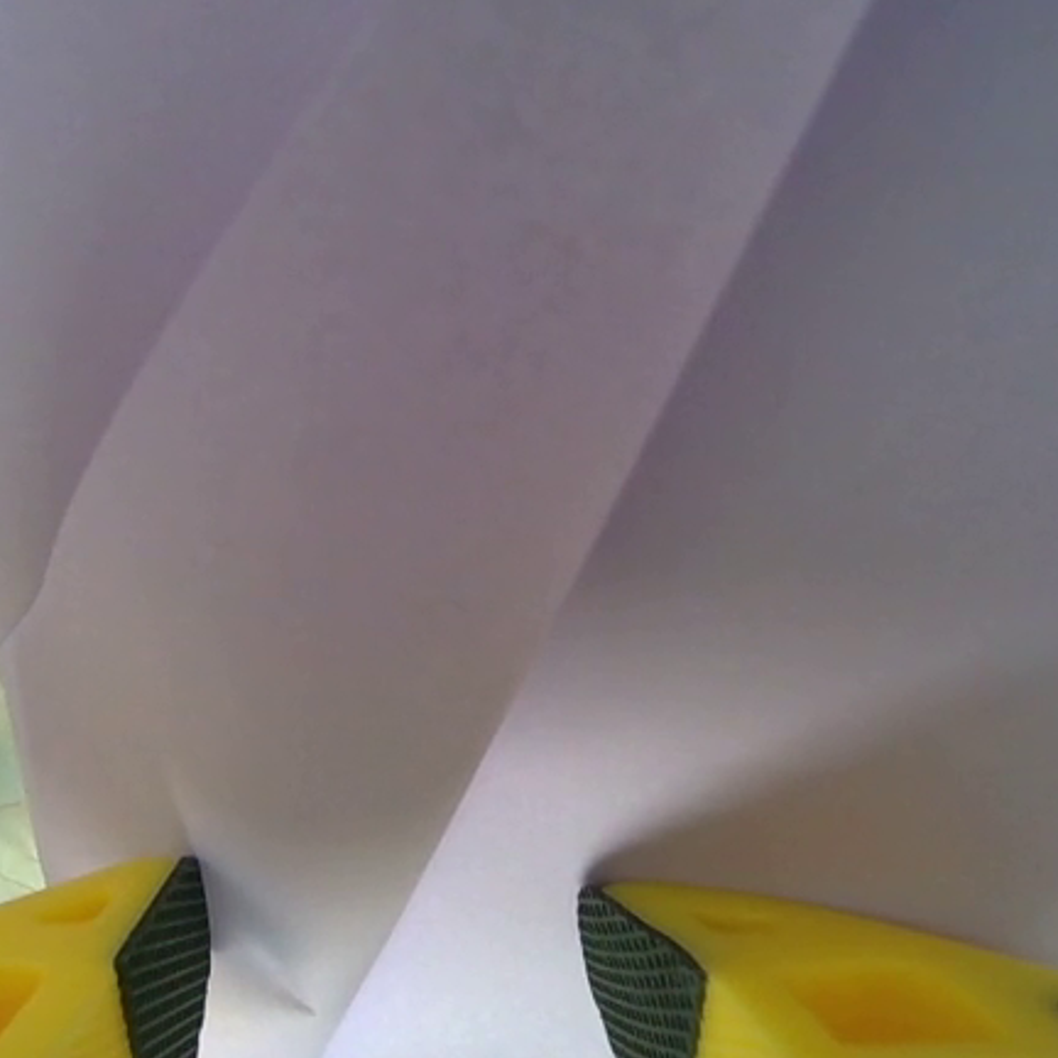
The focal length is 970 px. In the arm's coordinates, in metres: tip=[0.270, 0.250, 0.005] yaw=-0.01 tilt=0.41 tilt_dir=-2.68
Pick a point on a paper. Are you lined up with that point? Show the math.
Paper: at (263, 304)
Where the gripper would land: (410, 904)
Gap right in the image ≈ -0.008 m
Gap up in the image ≈ 0.061 m
Image right, in the arm's axes = (cos(yaw), sin(yaw)) = (cos(-0.01), sin(-0.01)) = (1.000, -0.010)
Image up, in the arm's axes = (-sin(yaw), cos(yaw)) = (0.010, 1.000)
Move = gap right × image right + gap up × image up = -0.008 × (1.000, -0.010) + 0.061 × (0.010, 1.000) = (-0.007, 0.061) m
Goal = tip + move = (0.270, 0.250) + (-0.007, 0.061) = (0.263, 0.311) m
Distance to move = √((-0.007)² + 0.061²) = 0.061 m
Lined up (within 0.02 m)? 0.061 ≥ 0.02, so no
